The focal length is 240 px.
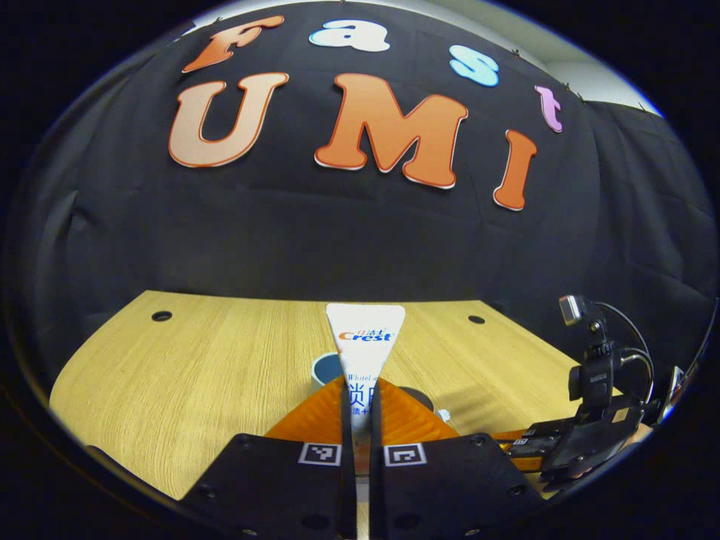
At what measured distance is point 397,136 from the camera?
20.49 inches

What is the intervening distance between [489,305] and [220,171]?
41.37 inches

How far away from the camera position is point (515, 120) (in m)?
0.565

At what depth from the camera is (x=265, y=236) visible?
0.576 m

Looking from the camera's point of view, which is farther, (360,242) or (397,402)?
(360,242)

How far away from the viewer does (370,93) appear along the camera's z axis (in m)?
0.451

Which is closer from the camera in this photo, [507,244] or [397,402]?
[397,402]

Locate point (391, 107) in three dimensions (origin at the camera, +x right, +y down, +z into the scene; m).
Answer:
(0.083, -0.475, 0.481)

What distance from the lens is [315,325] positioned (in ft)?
1.830

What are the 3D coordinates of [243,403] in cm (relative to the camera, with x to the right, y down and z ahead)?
(-17.3, 22.6, 27.4)

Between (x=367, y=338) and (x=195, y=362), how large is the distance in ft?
1.266

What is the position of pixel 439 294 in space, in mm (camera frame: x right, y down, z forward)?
(274, 94, 785)

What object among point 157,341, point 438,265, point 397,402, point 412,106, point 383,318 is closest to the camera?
point 397,402

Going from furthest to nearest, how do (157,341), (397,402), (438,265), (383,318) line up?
1. (438,265)
2. (157,341)
3. (383,318)
4. (397,402)

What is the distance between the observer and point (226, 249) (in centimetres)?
56.5

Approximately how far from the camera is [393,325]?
0.480 ft

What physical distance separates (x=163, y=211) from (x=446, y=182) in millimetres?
798

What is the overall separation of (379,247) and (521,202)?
1.904 ft

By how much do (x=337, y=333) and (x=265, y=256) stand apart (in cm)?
51.9

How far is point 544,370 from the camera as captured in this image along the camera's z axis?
429 mm

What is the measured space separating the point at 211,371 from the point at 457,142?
85.4 cm

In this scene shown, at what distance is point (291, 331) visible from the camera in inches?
20.26

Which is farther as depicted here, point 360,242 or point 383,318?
point 360,242
